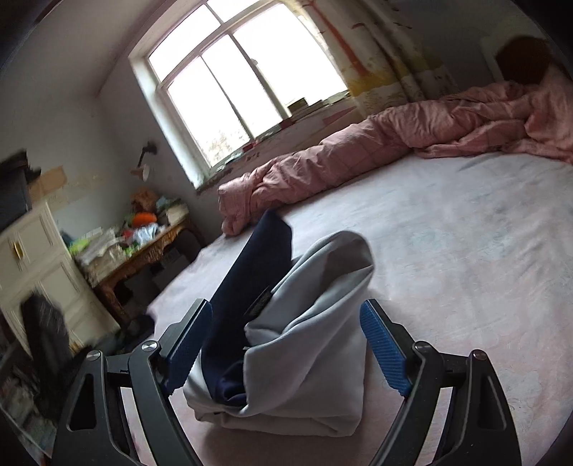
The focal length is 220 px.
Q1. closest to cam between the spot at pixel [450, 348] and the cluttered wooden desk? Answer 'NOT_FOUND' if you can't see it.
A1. The spot at pixel [450, 348].

